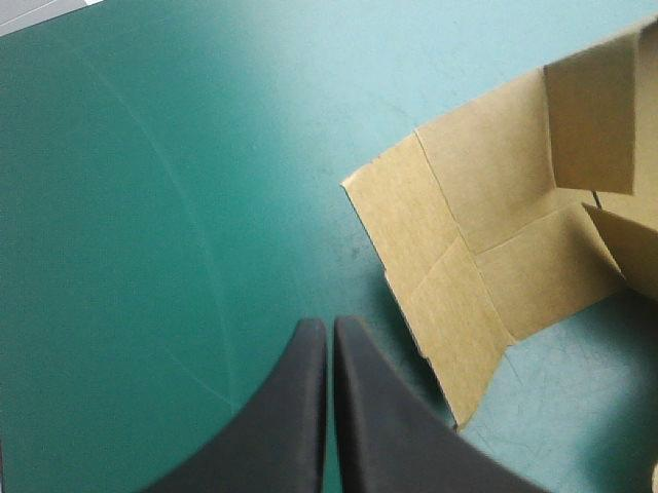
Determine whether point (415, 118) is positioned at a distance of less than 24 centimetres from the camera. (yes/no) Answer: No
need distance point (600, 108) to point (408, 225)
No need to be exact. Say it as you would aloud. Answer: Twelve centimetres
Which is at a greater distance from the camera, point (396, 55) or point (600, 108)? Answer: Point (396, 55)
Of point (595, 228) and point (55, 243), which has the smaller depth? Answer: Point (595, 228)
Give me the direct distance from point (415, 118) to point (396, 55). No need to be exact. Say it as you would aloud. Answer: Seven centimetres
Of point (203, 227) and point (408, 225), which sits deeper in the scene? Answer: Point (203, 227)
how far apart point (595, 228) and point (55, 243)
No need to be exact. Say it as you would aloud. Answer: Forty-six centimetres
